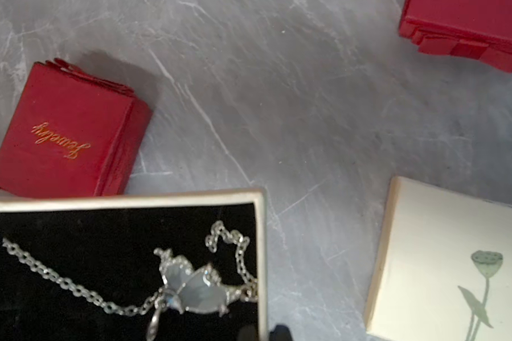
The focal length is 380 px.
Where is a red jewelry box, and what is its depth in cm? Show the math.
Position in the image: (74, 135)
Endpoints: (12, 117), (133, 164)
Span in the image = √((133 - 12)² + (164 - 117)²) = 130 px
True span ≈ 8.8 cm
Depth = focal length × true span / span in the image = 380 × 8.8 / 130 = 25.7 cm
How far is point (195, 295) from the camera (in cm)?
9.8
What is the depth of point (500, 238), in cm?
21.6
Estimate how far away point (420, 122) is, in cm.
25.4
